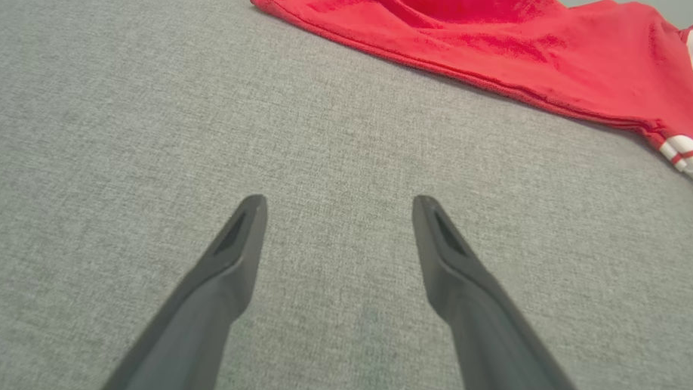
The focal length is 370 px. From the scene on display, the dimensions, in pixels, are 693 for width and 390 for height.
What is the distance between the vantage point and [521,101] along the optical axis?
0.23 metres

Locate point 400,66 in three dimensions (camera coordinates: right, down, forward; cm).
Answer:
(3.4, -8.2, 23.5)

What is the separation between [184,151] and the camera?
0.16 m

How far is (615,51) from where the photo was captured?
268 mm

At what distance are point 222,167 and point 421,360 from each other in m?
0.11

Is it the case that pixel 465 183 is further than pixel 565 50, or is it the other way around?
pixel 565 50

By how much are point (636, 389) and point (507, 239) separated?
0.07 metres

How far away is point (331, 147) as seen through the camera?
0.18 m

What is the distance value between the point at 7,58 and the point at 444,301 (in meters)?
0.24

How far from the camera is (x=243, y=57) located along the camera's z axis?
0.693 feet

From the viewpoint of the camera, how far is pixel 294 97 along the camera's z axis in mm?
198

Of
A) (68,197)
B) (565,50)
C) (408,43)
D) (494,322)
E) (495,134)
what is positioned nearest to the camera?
(494,322)

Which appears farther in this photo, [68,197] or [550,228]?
[550,228]

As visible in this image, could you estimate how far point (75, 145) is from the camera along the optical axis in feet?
0.51

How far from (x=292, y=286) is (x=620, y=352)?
0.13 meters

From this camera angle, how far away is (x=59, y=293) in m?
0.12

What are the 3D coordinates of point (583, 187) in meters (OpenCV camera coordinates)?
(0.124, -0.004, 0.197)

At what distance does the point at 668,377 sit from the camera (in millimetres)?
147

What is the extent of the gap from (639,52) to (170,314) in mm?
343

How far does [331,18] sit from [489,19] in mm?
124

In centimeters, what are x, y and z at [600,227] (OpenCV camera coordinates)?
(12.4, 1.6, 18.3)

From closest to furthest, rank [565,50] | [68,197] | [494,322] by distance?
1. [494,322]
2. [68,197]
3. [565,50]

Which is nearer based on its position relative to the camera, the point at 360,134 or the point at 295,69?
the point at 360,134
